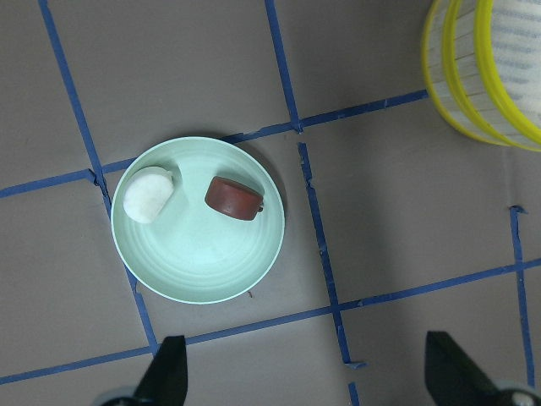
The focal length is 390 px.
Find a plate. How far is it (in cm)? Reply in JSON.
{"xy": [199, 255], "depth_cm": 48.9}
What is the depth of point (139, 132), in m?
0.460
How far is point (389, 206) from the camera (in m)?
0.486
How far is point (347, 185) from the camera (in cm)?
48.0
